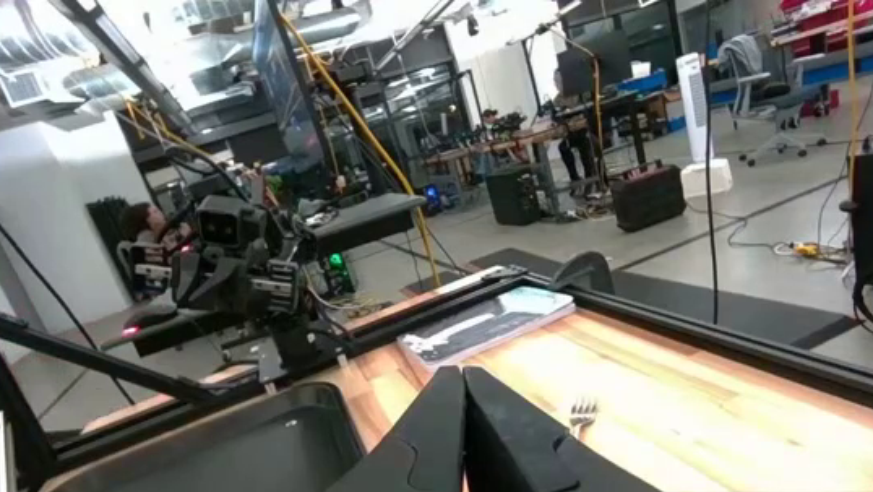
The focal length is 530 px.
Question: With respect to the gripper, is the fork @ [584, 406] located on the left or on the right?
Answer: right

Question: Compute the distance along the gripper's forward axis from the finger tips to the fork @ [584, 406]. Report lengths in millimeters.
Answer: 313

